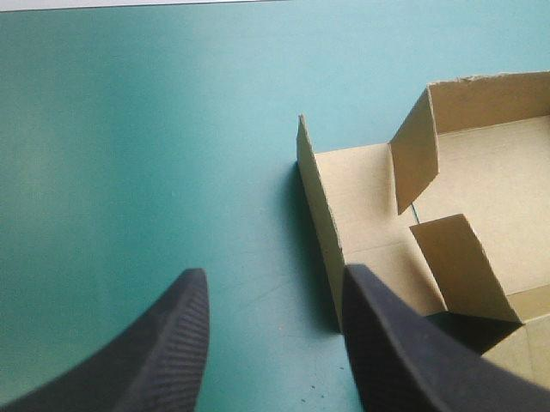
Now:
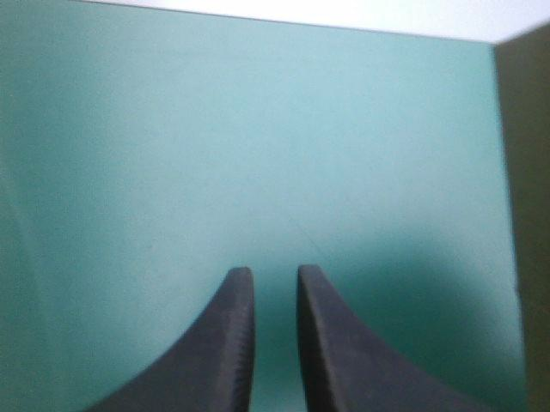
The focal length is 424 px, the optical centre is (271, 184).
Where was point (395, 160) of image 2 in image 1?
[397, 110]
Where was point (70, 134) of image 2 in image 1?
[107, 111]
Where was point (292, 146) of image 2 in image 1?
[293, 105]
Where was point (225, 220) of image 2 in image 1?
[230, 172]
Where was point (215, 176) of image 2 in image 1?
[222, 136]
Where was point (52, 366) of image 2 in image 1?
[96, 282]
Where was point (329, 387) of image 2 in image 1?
on the gripper
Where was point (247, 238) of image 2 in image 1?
[248, 186]
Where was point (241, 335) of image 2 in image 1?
on the gripper
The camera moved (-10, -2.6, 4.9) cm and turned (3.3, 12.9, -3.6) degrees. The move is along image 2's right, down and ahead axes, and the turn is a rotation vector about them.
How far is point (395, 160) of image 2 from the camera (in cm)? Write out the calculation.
Match in image 1: (397, 110)
Lens distortion: small
Without the rotation = (397, 110) rotated by (-3.3, -12.9, 3.6) degrees = (301, 142)
Disparity in x = 301 - 395 = -94 px
Pixels from centre = 301 - 271 = 30 px
Depth = (focal length × move right - pixels from centre × move ahead) / disparity = (424 × (-10) - 30 × 4.9) / (-94) = (-4240 - 147) / (-94) = -4387 / (-94) = 46.7 cm
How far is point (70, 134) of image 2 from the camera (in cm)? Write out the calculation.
Match in image 1: (107, 111)
Lens distortion: small
Without the rotation = (107, 111) rotated by (-3.3, -12.9, 3.6) degrees = (-8, 114)
Disparity in x = -8 - 70 = -78 px
Pixels from centre = -8 - 271 = -279 px
Depth = (focal length × move right - pixels from centre × move ahead) / disparity = (424 × (-10) - (-279) × 4.9) / (-78) = (-4240 - (-1367.1)) / (-78) = -2872.9 / (-78) = 36.8 cm
